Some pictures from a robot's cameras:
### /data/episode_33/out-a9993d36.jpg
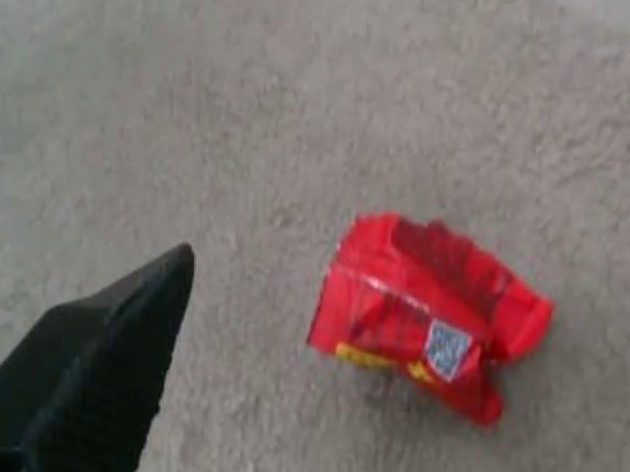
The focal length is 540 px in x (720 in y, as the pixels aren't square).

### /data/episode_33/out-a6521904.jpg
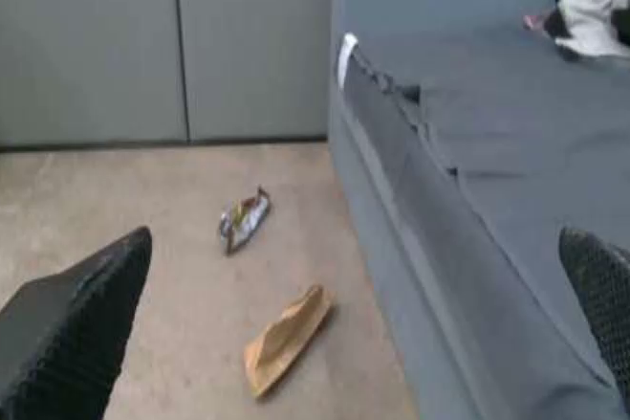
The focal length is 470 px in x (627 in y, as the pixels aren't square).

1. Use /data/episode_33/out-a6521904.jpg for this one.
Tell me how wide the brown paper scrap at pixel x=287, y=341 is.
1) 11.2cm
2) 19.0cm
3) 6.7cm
3)
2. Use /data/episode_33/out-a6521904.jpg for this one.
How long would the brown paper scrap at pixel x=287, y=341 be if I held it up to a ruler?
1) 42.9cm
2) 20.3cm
2)
